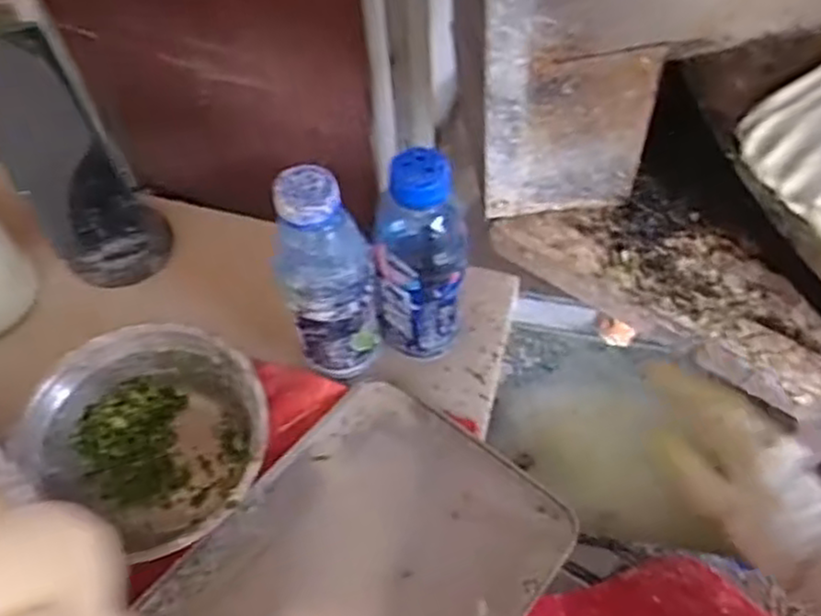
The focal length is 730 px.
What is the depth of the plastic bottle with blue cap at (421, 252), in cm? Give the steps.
Endpoints: (419, 146), (419, 359)
True size ≈ 17.1 cm
Size in pixels = 359 − 146 = 213 px
Distance = focal length × true size / size in pixels = 730 × 17.1 / 213 = 58.6 cm
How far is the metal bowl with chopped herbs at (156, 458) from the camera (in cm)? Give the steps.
Endpoints: (218, 338), (86, 506)
True size ≈ 17.2 cm
Size in pixels = √((218 − 86)² + (506 − 338)²) = 214 px
Distance = focal length × true size / size in pixels = 730 × 17.2 / 214 = 58.7 cm
